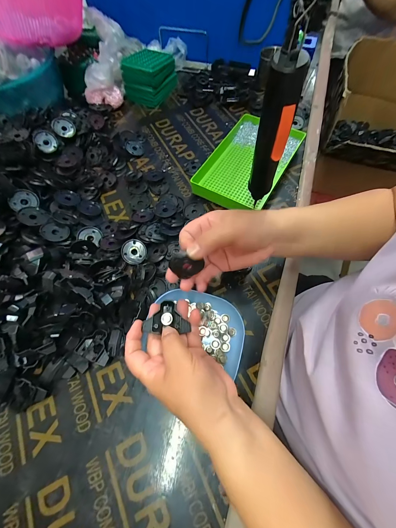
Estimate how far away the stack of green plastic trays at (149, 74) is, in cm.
59.3
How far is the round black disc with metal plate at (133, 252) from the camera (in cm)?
39.1
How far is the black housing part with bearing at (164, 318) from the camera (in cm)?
28.6
